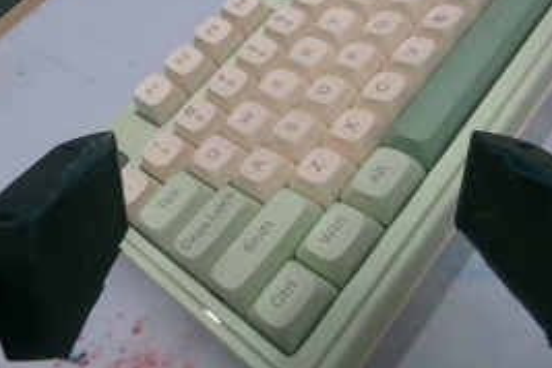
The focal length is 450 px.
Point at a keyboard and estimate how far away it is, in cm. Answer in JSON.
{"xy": [391, 44], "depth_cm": 16.9}
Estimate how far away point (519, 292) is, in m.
0.085
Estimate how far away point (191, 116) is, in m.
0.174
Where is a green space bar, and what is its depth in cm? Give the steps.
Pixel: (424, 129)
Opposite edges: (469, 29), (509, 59)
Span in the image = √((509 - 469)² + (59 - 29)²) = 50 px
Actual span ≈ 1.7 cm
Distance from the camera = focal length × actual span / span in the image = 450 × 1.7 / 50 = 15.3 cm
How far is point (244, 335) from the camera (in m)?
0.130
